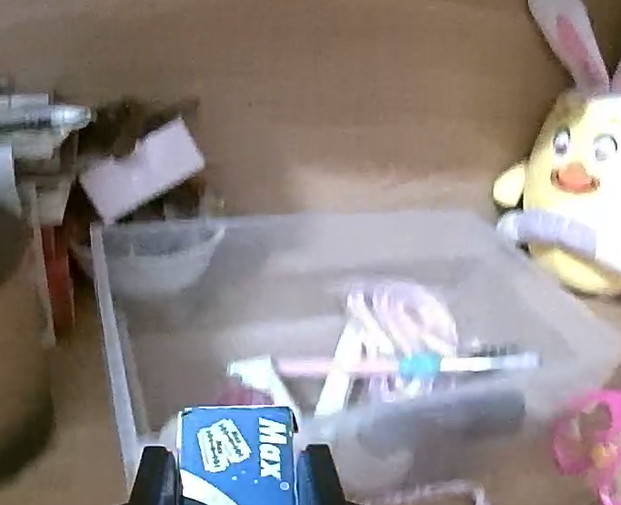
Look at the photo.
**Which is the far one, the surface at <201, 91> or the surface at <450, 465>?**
surface at <201, 91>

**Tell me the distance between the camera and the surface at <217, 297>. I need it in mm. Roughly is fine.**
344

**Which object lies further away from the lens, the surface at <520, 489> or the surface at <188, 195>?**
surface at <188, 195>

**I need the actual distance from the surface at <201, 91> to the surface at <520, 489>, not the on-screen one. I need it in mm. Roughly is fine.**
332

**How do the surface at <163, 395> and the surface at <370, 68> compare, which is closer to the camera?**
surface at <163, 395>

